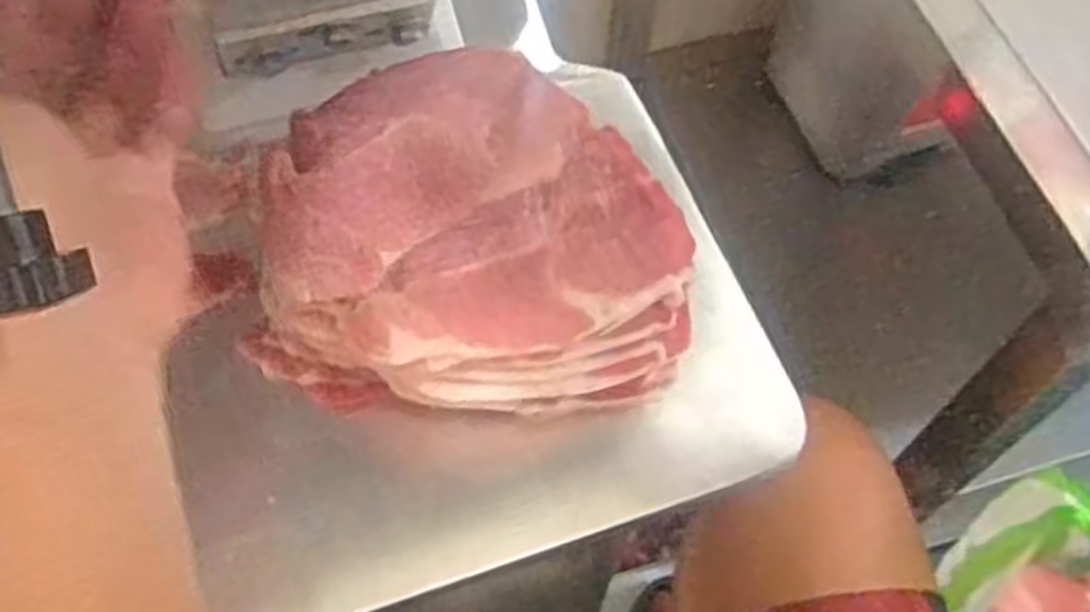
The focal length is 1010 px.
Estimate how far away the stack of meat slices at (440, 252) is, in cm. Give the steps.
Edge pixels: (261, 235), (693, 238)
Real span ≈ 17.9 cm
Span in the image = √((693 - 261)² + (238 - 235)²) = 432 px
Distance from the camera = focal length × real span / span in the image = 1010 × 17.9 / 432 = 41.8 cm
